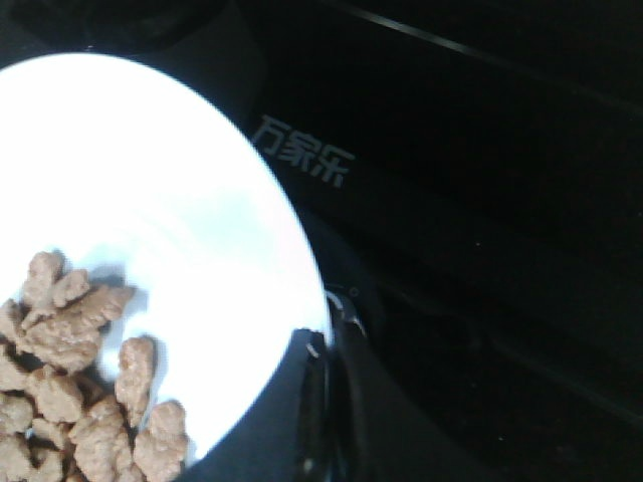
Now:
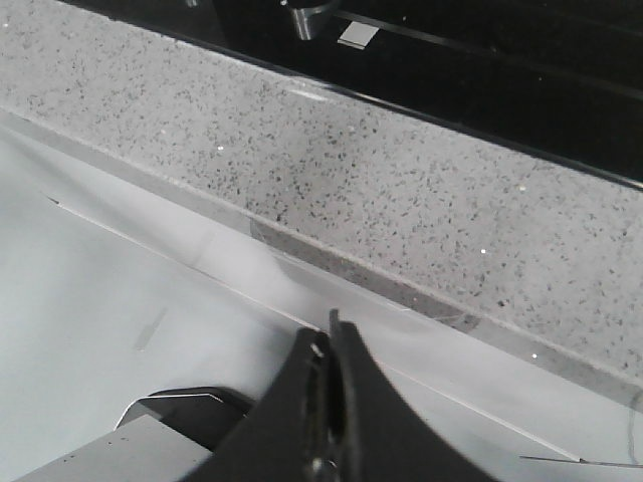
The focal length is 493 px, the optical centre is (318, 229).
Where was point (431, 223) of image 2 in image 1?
out of view
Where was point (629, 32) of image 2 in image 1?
out of view
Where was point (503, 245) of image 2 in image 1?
out of view
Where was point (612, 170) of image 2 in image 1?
out of view
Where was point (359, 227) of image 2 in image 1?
out of view
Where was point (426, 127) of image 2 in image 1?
out of view
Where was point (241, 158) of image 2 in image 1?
out of view
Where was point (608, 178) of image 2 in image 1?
out of view
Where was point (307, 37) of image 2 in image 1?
out of view
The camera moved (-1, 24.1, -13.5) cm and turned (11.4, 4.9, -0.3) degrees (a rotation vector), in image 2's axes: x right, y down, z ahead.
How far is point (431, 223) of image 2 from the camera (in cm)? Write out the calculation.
Same point in image 1: out of view, so can't triangulate
Depth by eye ≈ 23.8 cm
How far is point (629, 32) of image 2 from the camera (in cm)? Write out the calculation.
Same point in image 1: out of view, so can't triangulate
Depth by eye ≈ 26.0 cm
